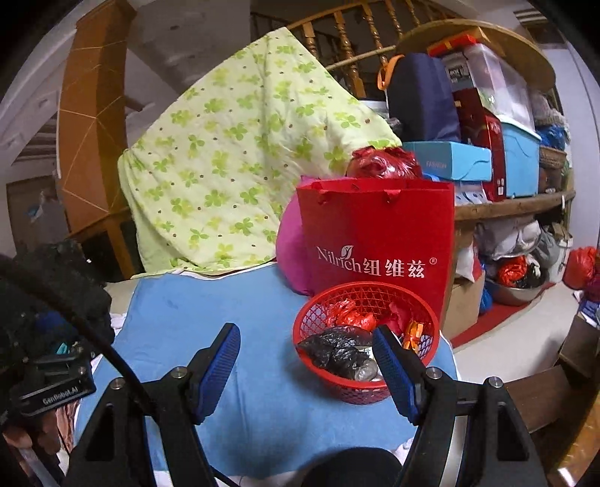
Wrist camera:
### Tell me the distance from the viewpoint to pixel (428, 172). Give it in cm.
Close to 59.4 centimeters.

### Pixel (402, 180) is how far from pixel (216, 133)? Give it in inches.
Just about 41.1 inches.

